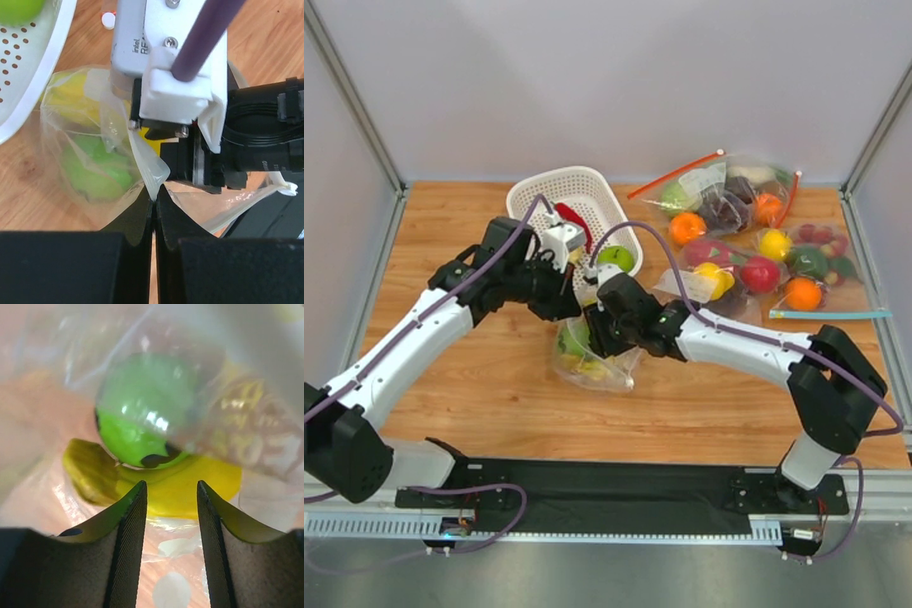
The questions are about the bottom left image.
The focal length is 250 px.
Report fingertip-to-yellow banana seen at x=189, y=490 range.
Answer: 31 millimetres
Does the end effector need a leftward or rightward shift to align with the green apple seen at x=140, y=418?
Answer: Left
Would a 70 millimetres advance of the TCP along its approach vector fall short of the green apple seen at x=140, y=418?
Answer: No
